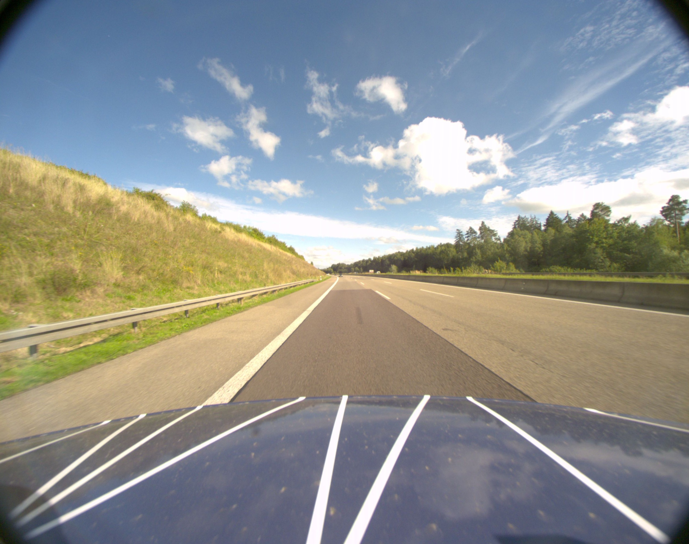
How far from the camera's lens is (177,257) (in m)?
16.2

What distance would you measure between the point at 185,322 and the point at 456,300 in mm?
11828

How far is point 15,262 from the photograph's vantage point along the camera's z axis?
6675mm

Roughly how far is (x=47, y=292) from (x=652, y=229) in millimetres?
87041

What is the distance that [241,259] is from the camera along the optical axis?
28177 millimetres

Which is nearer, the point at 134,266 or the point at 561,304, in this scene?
the point at 561,304

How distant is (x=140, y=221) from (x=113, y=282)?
11.2 m

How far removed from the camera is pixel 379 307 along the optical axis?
35.8 feet

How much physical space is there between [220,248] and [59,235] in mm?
17003

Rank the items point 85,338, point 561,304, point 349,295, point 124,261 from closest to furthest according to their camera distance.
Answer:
point 85,338
point 561,304
point 124,261
point 349,295

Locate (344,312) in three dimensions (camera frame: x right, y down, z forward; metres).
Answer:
(-0.07, 1.56, 10.05)

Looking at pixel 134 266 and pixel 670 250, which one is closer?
pixel 134 266

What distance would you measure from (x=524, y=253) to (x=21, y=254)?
94962 millimetres

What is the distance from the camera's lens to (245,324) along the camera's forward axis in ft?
27.0

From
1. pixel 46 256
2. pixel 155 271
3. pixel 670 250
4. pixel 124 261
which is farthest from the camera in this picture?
pixel 670 250

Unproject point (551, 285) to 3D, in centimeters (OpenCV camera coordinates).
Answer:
(1090, 58, 1283)

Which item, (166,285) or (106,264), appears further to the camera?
(166,285)

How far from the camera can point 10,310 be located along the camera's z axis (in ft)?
20.2

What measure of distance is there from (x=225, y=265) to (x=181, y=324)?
12.4m

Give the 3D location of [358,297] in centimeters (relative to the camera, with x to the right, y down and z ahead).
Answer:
(82, 146, 1538)

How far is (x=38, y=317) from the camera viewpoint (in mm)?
6451

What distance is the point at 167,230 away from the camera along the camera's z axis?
20.6 metres

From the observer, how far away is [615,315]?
25.1 feet
